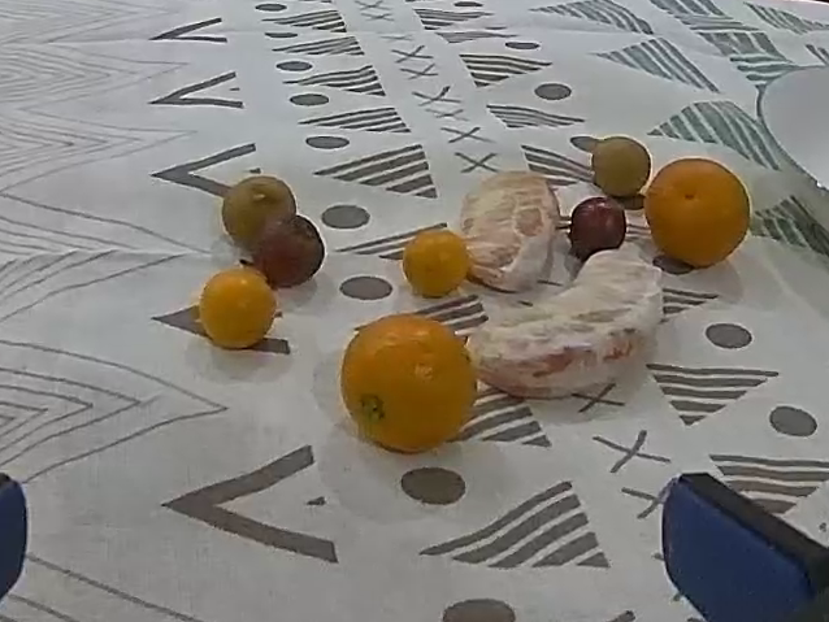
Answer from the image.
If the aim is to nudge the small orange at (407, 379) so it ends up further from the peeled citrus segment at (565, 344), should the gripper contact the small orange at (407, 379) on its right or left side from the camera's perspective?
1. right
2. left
1. right
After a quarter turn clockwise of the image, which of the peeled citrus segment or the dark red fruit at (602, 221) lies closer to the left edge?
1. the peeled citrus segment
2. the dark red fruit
1. the peeled citrus segment
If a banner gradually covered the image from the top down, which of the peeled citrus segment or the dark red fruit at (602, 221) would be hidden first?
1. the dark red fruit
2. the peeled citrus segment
1. the dark red fruit
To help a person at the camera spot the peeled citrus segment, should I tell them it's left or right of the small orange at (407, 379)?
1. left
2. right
2. right
